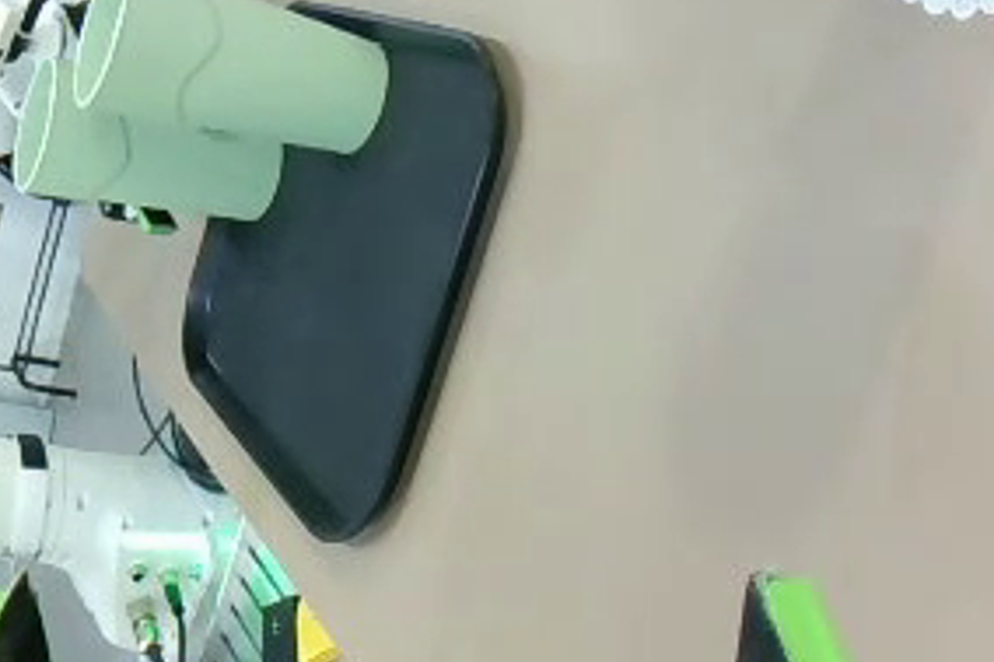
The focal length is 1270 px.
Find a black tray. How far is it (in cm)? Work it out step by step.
Position in the image: (320, 306)
Edge pixels: (269, 473), (410, 26)
Size in pixels = √((410 − 269)² + (473 − 26)²) = 469 px
Physical size ≈ 26.1 cm
Depth = focal length × physical size ÷ size in pixels = 1270 × 26.1 ÷ 469 = 70.7 cm
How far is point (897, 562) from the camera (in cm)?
34.1
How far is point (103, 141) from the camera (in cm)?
74.0
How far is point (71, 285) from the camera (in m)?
4.571
